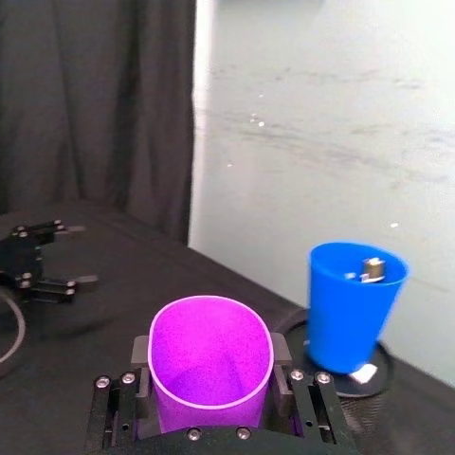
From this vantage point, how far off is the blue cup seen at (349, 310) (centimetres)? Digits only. 24.1
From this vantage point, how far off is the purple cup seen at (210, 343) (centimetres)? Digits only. 17.0
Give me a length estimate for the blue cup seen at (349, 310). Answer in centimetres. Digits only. 9.2
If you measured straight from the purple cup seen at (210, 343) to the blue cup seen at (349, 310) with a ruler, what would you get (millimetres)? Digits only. 120
